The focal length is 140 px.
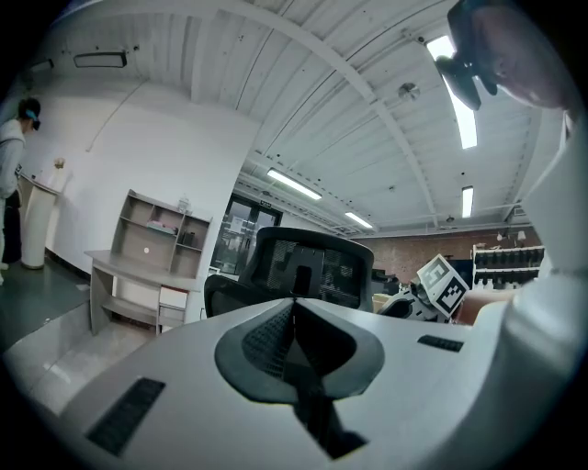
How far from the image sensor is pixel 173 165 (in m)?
1.079

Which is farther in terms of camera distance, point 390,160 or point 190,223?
point 390,160

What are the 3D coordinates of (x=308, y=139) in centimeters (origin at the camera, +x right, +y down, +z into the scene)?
(23.7, -147.5, 190.9)

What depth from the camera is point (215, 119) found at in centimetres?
132.6

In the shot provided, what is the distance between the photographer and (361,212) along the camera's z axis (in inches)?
158.19

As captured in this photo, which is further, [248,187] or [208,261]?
[248,187]

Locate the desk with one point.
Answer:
(138, 269)

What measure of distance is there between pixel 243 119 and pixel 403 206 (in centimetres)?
393.8

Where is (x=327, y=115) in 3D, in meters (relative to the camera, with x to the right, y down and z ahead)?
(0.446, -1.531, 1.441)

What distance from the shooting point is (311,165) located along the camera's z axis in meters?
2.520

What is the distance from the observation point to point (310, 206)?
13.083 ft

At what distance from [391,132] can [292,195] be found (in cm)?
270.2

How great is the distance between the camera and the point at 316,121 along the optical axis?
1.572 m

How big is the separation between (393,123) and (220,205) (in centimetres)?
222.3

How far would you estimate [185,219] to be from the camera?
1128 millimetres

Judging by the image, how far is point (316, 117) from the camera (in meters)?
1.503

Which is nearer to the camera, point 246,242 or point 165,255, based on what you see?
point 165,255

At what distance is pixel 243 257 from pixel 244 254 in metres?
0.089
